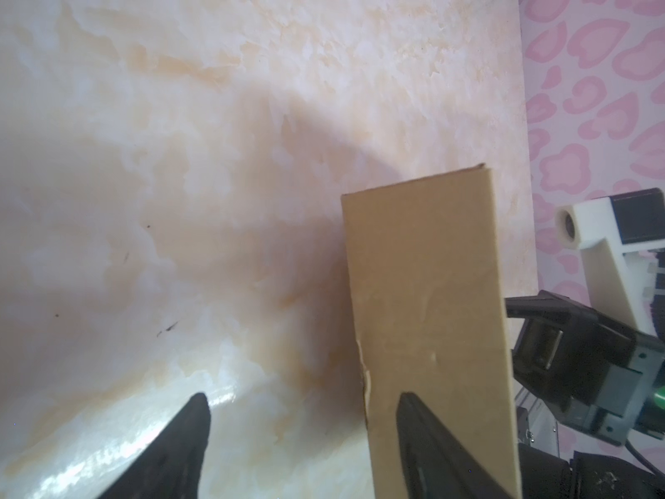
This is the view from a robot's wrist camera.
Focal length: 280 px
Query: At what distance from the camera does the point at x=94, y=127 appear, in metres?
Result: approx. 0.110 m
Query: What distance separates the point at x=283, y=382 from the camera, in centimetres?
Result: approx. 17.2 cm
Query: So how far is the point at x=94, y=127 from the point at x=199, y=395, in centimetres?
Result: approx. 11.3 cm
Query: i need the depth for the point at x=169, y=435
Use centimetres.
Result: approx. 6.9 cm
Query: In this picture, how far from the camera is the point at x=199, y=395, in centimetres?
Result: approx. 8.7 cm
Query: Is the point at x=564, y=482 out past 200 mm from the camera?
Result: yes
